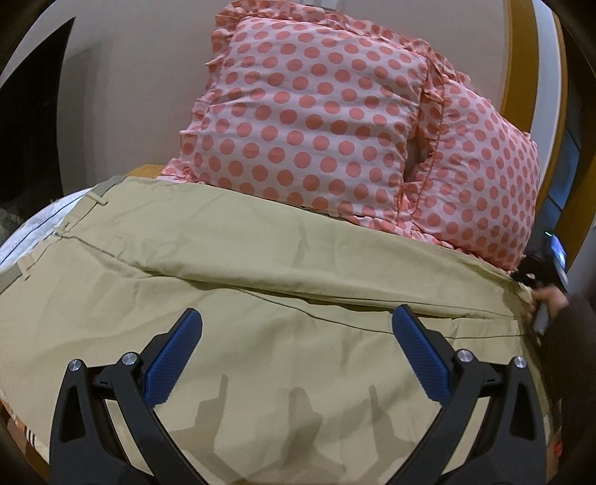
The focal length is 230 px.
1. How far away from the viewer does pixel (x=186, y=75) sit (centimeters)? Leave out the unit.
39.4
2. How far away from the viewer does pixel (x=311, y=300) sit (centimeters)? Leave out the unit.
21.7
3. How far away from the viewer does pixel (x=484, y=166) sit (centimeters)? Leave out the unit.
33.0
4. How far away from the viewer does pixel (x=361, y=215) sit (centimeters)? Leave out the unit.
39.2
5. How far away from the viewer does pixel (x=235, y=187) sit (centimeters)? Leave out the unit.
39.3
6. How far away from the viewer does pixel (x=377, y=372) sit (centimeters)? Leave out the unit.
16.2
